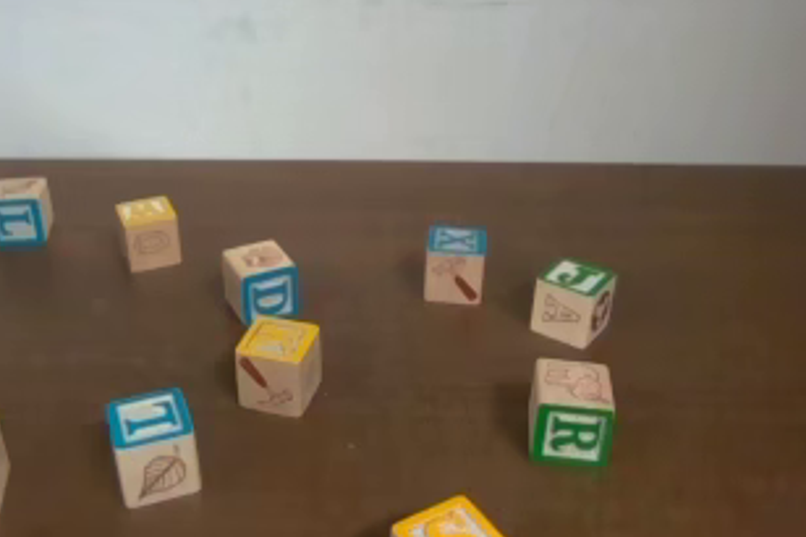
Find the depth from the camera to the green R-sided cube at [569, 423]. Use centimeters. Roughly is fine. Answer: ~34cm
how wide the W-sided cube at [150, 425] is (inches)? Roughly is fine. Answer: ~1in
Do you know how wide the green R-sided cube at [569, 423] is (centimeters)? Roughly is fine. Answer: ~3cm
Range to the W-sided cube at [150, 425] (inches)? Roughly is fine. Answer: ~13in
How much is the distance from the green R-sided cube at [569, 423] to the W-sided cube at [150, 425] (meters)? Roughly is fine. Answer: ~0.16m
